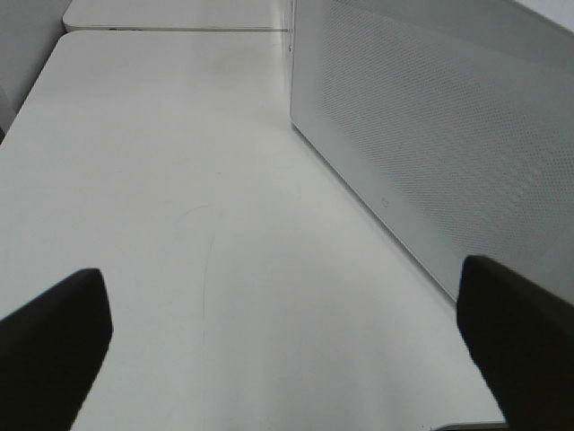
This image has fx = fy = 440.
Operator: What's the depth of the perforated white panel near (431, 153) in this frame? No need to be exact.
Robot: 35 centimeters.
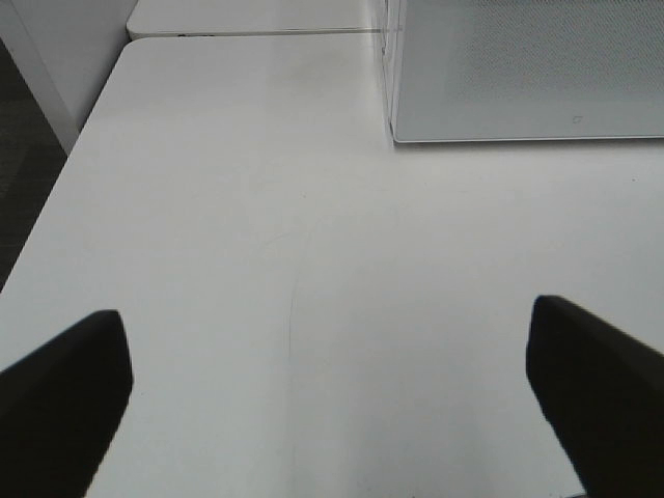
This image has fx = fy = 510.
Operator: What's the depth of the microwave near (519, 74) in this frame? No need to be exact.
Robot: 47 centimeters.
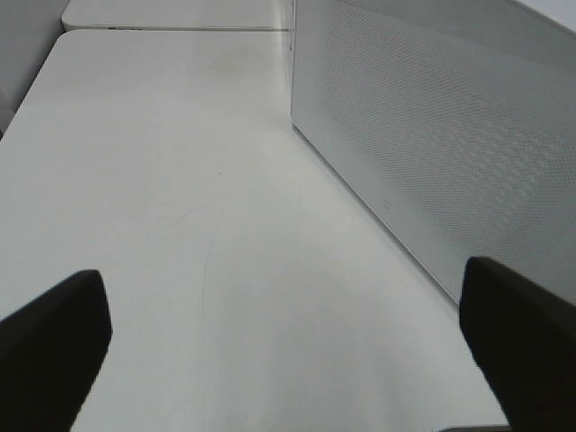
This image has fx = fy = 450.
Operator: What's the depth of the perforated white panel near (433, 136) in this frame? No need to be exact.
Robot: 34 centimeters.
